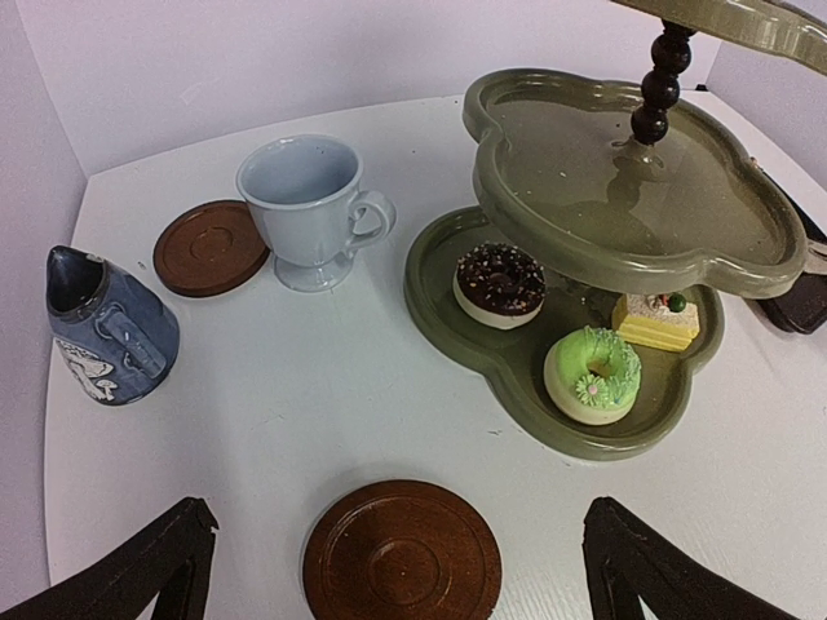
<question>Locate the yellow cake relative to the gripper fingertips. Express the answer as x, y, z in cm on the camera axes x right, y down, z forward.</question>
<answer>(18.2, -3.8, 20.0)</answer>
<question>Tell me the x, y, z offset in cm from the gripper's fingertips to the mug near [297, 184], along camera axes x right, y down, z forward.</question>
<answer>(-7.8, -14.4, 22.9)</answer>
